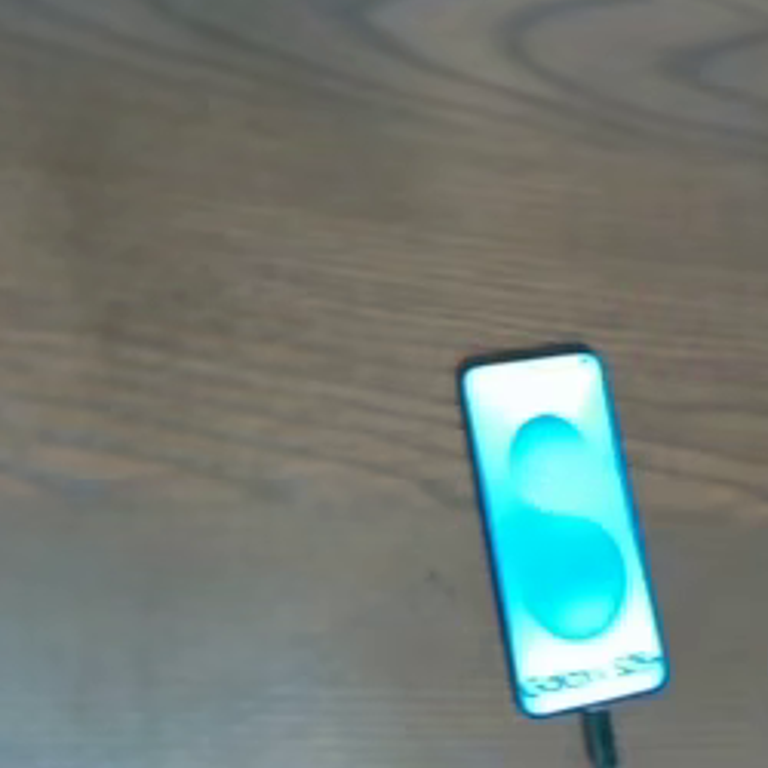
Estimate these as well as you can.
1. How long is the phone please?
I make the phone about 0.162 metres.
